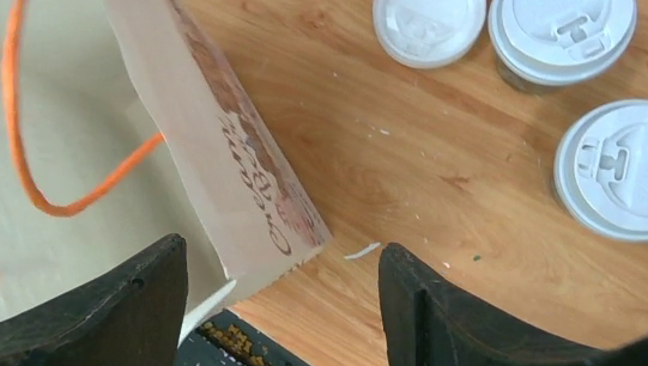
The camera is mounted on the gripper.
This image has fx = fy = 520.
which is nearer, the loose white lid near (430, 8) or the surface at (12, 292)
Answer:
It looks like the surface at (12, 292) is nearer.
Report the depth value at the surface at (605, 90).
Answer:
It's roughly 42.6 centimeters from the lens.
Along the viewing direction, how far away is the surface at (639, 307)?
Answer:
40.7 centimeters or so.
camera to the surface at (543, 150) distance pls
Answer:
About 43.1 centimeters.
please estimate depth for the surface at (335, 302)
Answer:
Looks like 45.4 centimeters.
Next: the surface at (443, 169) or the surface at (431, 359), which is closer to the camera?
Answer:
It's the surface at (431, 359).
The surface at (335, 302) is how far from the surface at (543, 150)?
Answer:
Approximately 21.7 centimeters.
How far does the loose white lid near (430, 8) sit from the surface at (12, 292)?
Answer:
Around 36.9 centimeters.
